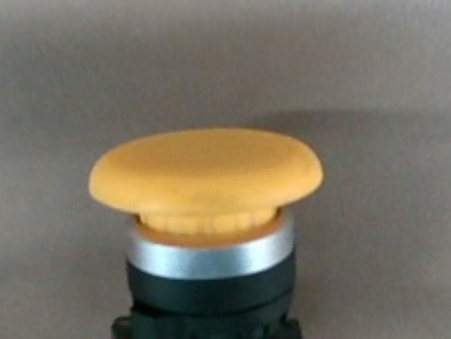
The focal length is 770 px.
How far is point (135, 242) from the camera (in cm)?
13.3
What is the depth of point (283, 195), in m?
0.133
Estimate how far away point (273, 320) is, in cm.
13.8
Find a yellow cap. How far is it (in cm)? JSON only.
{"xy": [198, 183], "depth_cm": 13.0}
